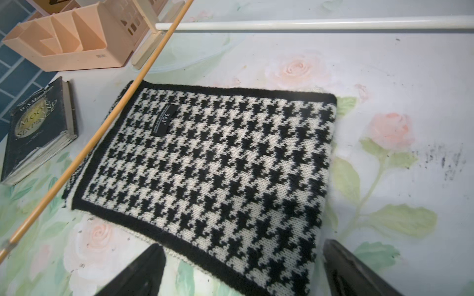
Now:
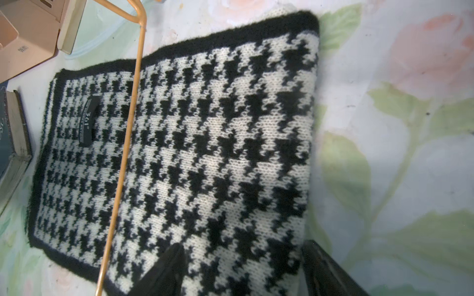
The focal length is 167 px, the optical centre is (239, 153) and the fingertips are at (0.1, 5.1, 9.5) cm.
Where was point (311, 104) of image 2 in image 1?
[331, 139]
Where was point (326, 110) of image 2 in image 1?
[336, 145]
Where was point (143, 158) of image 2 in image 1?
[214, 150]
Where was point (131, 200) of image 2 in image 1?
[200, 177]
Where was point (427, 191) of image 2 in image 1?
[388, 193]
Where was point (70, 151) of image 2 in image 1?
[139, 137]
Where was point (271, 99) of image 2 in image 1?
[312, 131]
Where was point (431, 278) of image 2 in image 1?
[391, 238]
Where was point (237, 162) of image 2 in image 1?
[286, 162]
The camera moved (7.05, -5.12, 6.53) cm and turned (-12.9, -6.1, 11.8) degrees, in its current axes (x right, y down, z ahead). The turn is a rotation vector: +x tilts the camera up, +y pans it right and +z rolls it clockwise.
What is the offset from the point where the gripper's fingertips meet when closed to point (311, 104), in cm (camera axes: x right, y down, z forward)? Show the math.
Same point in image 1: (331, 139)
Lens distortion: small
Corrected for the turn = (331, 139) rotated by (12.9, 6.1, -11.8) degrees = (353, 74)
Parallax in x = 353 − 311 = 42 px
Pixels from centre = 353 − 239 = 114 px
Depth = (focal length × move right − pixels from centre × move ahead) ÷ parallax = (167 × 7.05 − 114 × 6.53) ÷ 42 = (1177.35 − 744.42) ÷ 42 = 432.93 ÷ 42 = 10.3 cm
Right of the camera ≈ 4.5 cm
Down from the camera ≈ -2.9 cm
From the fingertips = (right, down, depth) − fingertips = (4.5, -2.9, 10.3) − (0.1, 5.1, 9.5) = (4.4, -8.0, 0.8) cm
Between the fingers? no
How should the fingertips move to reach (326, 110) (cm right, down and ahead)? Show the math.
Same point in image 1: (336, 145)
Lens distortion: small
Corrected for the turn = (336, 145) rotated by (12.9, 6.1, -11.8) degrees = (359, 80)
Parallax in x = 359 − 326 = 33 px
Pixels from centre = 359 − 239 = 120 px
Depth = (focal length × move right − pixels from centre × move ahead) ÷ parallax = (167 × 7.05 − 120 × 6.53) ÷ 33 = (1177.35 − 783.6) ÷ 33 = 393.75 ÷ 33 = 11.9 cm
Right of the camera ≈ 6.2 cm
Down from the camera ≈ -2.9 cm
From the fingertips = (right, down, depth) − fingertips = (6.2, -2.9, 11.9) − (0.1, 5.1, 9.5) = (6.1, -8.0, 2.4) cm
Between the fingers? no
